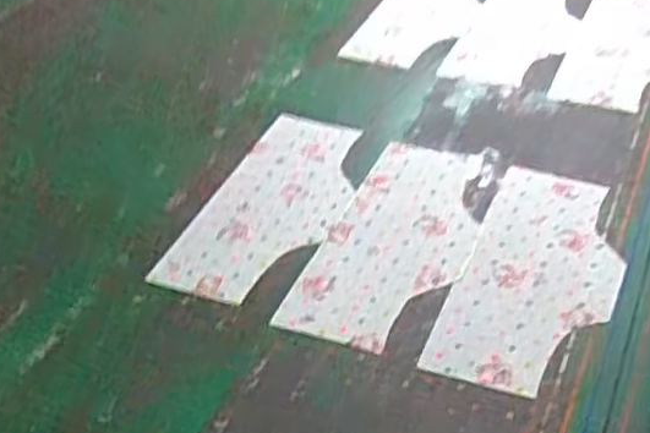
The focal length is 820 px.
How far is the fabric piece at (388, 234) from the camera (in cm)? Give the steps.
Edges: (461, 154), (333, 341)
Actual size ≈ 23.8 cm
Apparent size = sqrt((461 - 333)^2 + (341 - 154)^2) = 227 px
Depth = focal length * actual size / apparent size = 820 * 23.8 / 227 = 86.0 cm
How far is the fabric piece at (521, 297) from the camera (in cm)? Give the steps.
Edges: (589, 183), (490, 388)
Actual size ≈ 22.9 cm
Apparent size = sqrt((589 - 490)^2 + (388 - 183)^2) = 228 px
Depth = focal length * actual size / apparent size = 820 * 22.9 / 228 = 82.4 cm
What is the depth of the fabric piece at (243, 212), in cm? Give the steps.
Edges: (345, 127), (203, 298)
Actual size ≈ 24.7 cm
Apparent size = sqrt((345 - 203)^2 + (298 - 127)^2) = 222 px
Depth = focal length * actual size / apparent size = 820 * 24.7 / 222 = 91.2 cm
